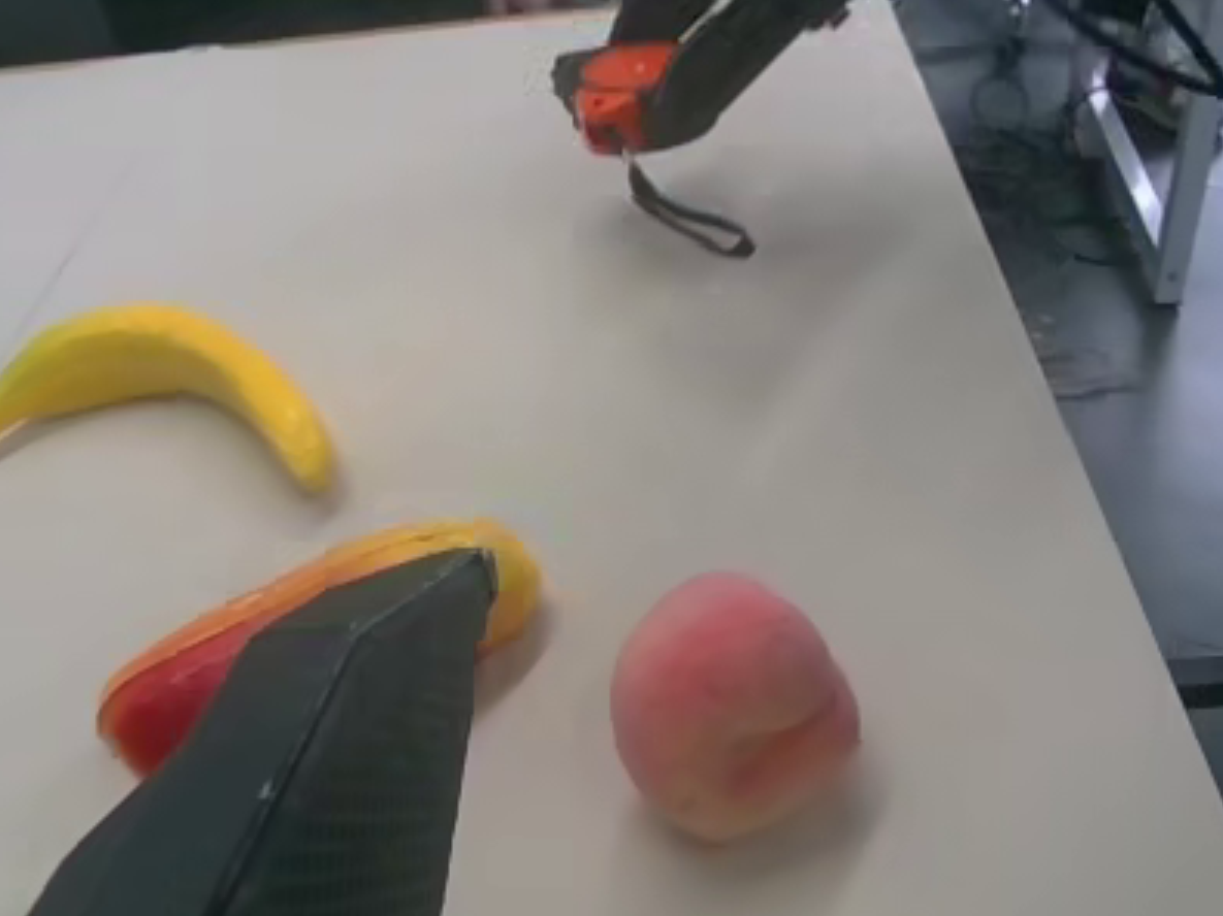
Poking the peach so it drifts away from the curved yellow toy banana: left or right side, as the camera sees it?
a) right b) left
b)
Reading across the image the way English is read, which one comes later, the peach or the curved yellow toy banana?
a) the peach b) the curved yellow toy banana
a)
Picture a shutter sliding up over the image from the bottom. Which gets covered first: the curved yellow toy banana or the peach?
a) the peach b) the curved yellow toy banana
a)
